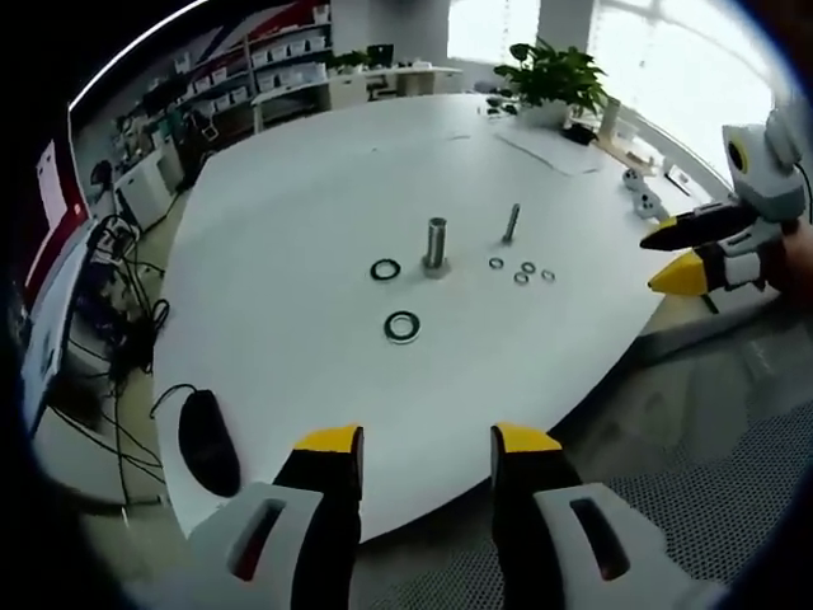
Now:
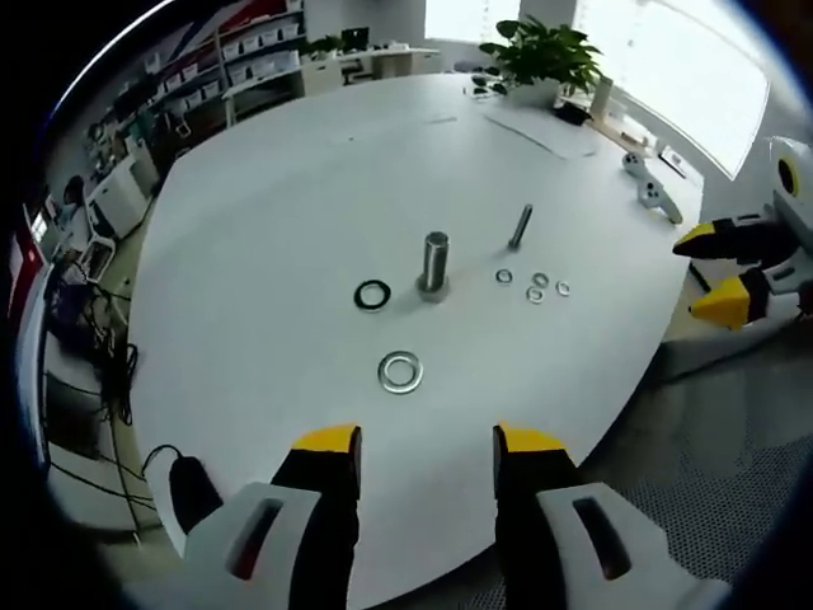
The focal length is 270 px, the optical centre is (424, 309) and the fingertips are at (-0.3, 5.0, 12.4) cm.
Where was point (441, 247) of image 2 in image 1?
[441, 228]
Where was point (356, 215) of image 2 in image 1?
[375, 210]
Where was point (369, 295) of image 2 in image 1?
[382, 270]
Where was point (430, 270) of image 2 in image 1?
[432, 248]
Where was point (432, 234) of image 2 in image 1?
[434, 219]
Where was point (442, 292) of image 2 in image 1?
[443, 270]
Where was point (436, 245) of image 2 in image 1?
[437, 227]
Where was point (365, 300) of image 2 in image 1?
[378, 273]
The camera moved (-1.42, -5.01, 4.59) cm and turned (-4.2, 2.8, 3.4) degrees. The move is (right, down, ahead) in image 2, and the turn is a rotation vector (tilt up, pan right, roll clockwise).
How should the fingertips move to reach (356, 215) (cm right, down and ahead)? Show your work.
In image 1: (375, 210)
Lens distortion: small
With the camera's turn undone = (375, 210) rotated by (4.2, -2.8, -3.4) degrees = (353, 189)
Disparity in y = 189 − 215 = -26 px
Pixels from centre = 189 − 309 = -120 px
Depth = (focal length × move down − pixels from centre × move ahead) ÷ disparity = (270 × (-5.01) − (-120) × 4.59) ÷ (-26) = (-1352.7 − (-550.8)) ÷ (-26) = -801.9 ÷ (-26) = 30.8 cm
Right of the camera ≈ -8.3 cm
Down from the camera ≈ -11.5 cm
Offset = (right, down, depth) − fingertips = (-8.3, -11.5, 30.8) − (-0.3, 5.0, 12.4) = (-8.0, -16.5, 18.4) cm
Between the fingers? no
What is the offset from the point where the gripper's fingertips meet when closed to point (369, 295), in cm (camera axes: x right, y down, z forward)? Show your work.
In image 1: (382, 270)
Lens distortion: small
With the camera's turn undone = (382, 270) rotated by (4.2, -2.8, -3.4) degrees = (365, 252)
Disparity in y = 252 − 295 = -43 px
Pixels from centre = 252 − 309 = -57 px
Depth = (focal length × move down − pixels from centre × move ahead) ÷ disparity = (270 × (-5.01) − (-57) × 4.59) ÷ (-43) = (-1352.7 − (-261.63)) ÷ (-43) = -1091.07 ÷ (-43) = 25.4 cm
Right of the camera ≈ -5.3 cm
Down from the camera ≈ -1.4 cm
Offset = (right, down, depth) − fingertips = (-5.3, -1.4, 25.4) − (-0.3, 5.0, 12.4) = (-5.0, -6.4, 13.0) cm
Between the fingers? no
